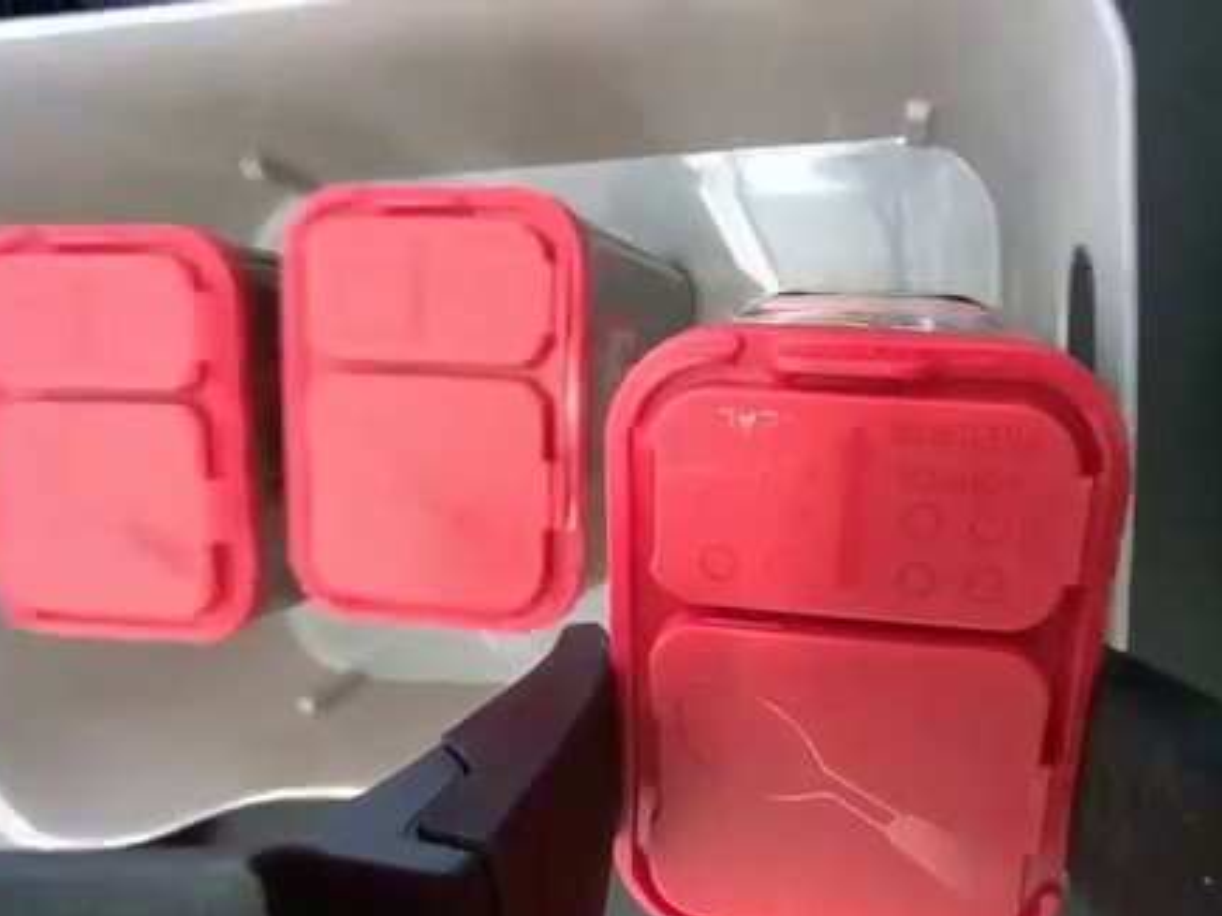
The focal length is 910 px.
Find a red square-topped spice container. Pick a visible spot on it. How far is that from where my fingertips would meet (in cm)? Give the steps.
Where the fingertips would meet: pixel (825, 674), depth ≈ 11.0 cm
Red square-topped spice container: pixel (852, 633), depth ≈ 8.6 cm
Forward = object depth − fingertip depth = 8.6 − 11.0 = -2.4 cm
Right of the fingertips ≈ 0.0 cm
Down from the fingertips ≈ -0.8 cm
Total distance = √(forward² + right² + down²) = √((-2.4)² + 0.0² + (-0.8)²) = 2.5 cm
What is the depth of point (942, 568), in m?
0.082
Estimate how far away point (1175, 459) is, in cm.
20.9
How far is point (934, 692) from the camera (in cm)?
8.5
